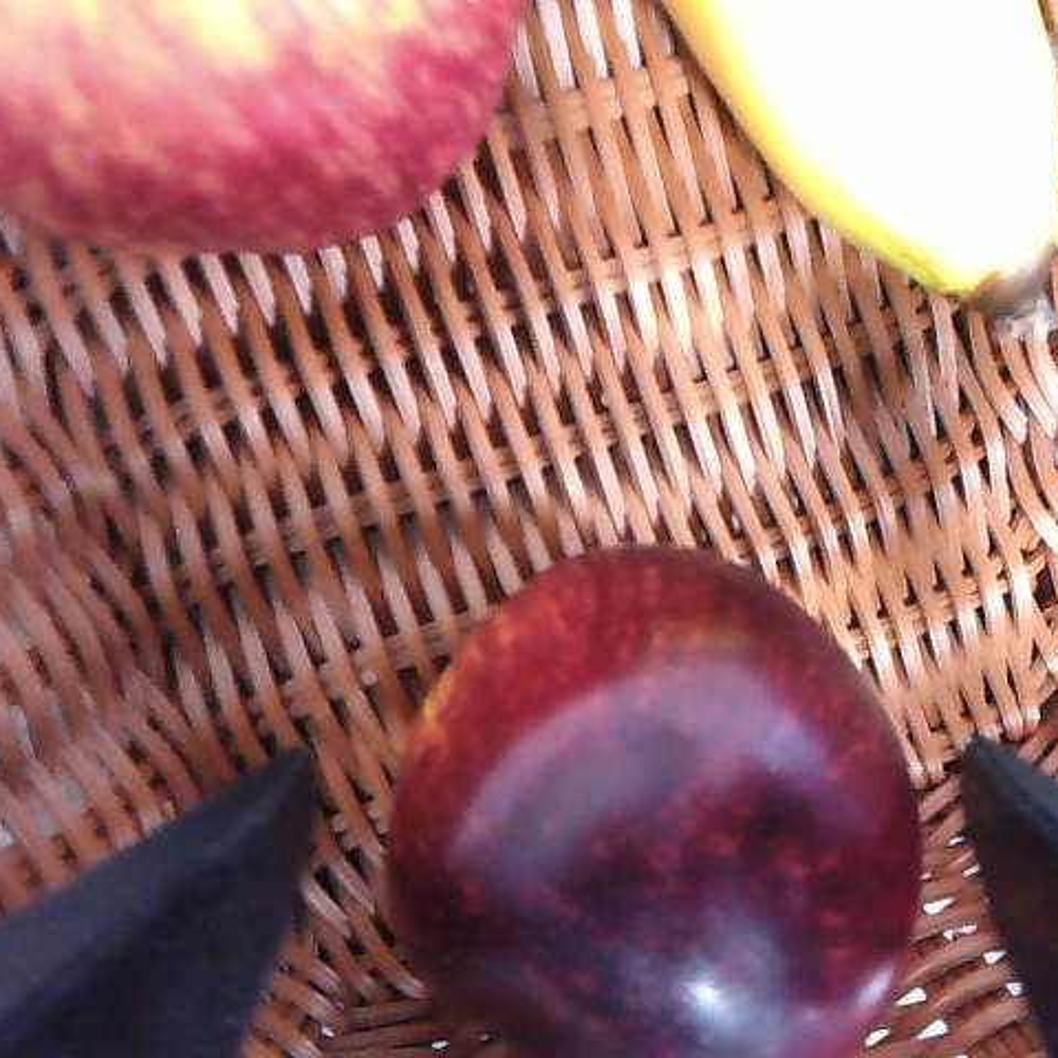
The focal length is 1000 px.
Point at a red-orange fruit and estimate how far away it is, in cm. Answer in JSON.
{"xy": [195, 111], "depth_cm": 8.6}
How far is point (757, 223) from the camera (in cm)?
15.1
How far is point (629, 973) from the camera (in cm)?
9.6
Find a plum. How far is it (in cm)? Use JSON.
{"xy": [657, 805], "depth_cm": 9.6}
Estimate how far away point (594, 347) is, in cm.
15.1
